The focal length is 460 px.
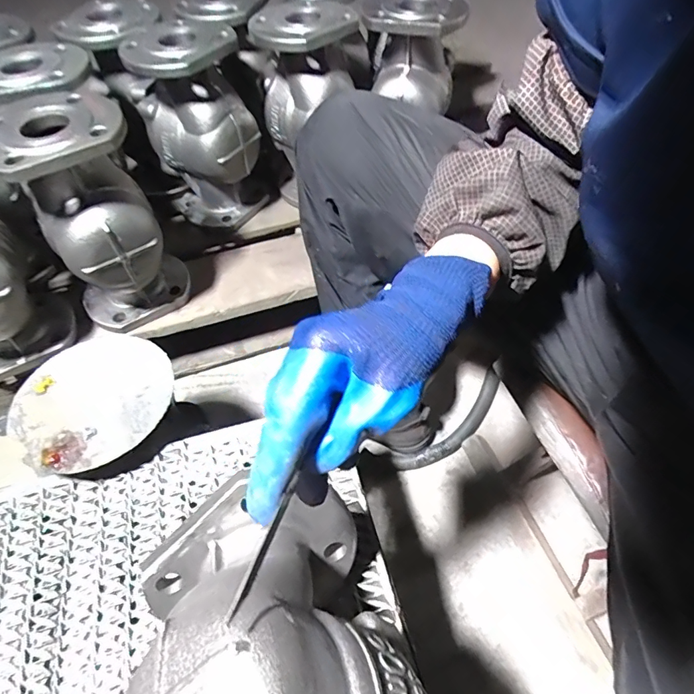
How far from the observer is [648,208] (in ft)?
0.740

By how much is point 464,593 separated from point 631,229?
0.509m

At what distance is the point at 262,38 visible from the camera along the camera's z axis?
0.654m

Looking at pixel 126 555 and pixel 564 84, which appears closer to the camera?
pixel 564 84

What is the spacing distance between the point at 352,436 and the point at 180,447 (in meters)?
0.312

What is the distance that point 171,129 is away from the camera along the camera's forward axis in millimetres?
685

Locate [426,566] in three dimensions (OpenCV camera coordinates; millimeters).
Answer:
(104, 287, 595)

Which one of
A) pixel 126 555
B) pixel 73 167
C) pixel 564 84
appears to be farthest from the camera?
pixel 73 167

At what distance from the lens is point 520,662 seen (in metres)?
0.531

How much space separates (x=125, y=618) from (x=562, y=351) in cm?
44.8

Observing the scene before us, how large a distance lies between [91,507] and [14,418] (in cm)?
12.6

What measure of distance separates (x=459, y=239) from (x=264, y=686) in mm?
264

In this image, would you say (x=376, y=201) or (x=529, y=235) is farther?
(x=376, y=201)

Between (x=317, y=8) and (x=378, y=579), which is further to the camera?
(x=317, y=8)

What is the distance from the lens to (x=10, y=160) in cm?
45.4

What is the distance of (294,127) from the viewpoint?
0.751 meters

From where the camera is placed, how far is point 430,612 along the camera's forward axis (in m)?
0.565

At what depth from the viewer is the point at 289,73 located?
67.4 cm

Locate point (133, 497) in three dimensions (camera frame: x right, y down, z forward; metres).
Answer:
(-0.218, 0.153, 0.465)

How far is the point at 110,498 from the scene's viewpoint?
462 millimetres

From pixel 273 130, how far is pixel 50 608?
716 millimetres

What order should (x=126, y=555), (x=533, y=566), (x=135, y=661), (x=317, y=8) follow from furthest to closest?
(x=317, y=8)
(x=533, y=566)
(x=126, y=555)
(x=135, y=661)

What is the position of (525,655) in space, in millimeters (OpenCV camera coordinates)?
(209, 360, 532)
